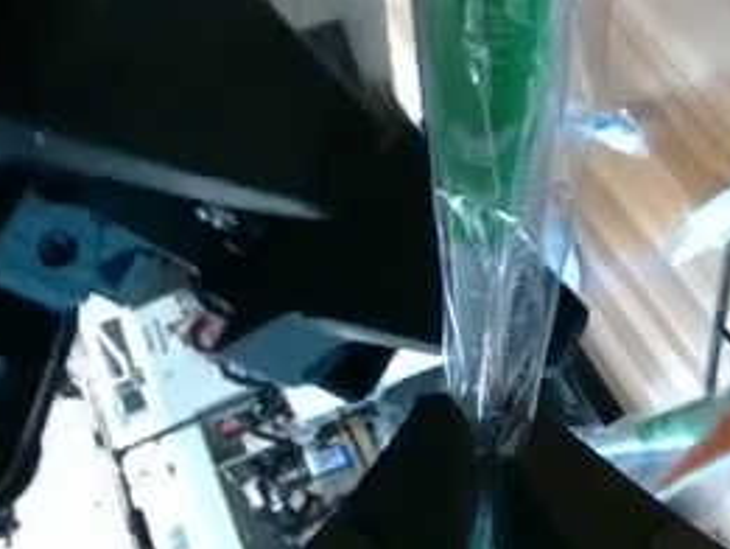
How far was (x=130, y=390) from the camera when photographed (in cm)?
379.9

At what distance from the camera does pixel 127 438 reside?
148.77 inches

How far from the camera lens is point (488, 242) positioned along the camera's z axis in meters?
0.09

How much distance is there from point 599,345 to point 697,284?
7.17 inches

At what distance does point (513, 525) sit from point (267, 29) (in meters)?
0.07

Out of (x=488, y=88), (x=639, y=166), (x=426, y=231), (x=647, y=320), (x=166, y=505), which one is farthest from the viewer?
(x=166, y=505)

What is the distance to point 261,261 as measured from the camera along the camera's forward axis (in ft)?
0.55

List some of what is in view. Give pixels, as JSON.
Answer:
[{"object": "clear wrapper", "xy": [493, 107]}]

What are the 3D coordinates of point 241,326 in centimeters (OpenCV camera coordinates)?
(-2.2, 1.0, 16.9)

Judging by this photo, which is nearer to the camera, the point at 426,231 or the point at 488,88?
the point at 488,88

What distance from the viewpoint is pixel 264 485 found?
3.76 m

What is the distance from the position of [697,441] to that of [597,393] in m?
0.42

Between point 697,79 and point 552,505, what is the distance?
35.9 centimetres

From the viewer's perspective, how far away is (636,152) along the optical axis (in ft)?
1.56

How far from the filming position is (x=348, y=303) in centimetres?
14.9

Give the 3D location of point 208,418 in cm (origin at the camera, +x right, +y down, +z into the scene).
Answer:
(-64.5, 60.0, 379.9)

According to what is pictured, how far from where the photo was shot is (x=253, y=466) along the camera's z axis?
3.77 m

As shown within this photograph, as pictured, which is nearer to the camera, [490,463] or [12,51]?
[490,463]
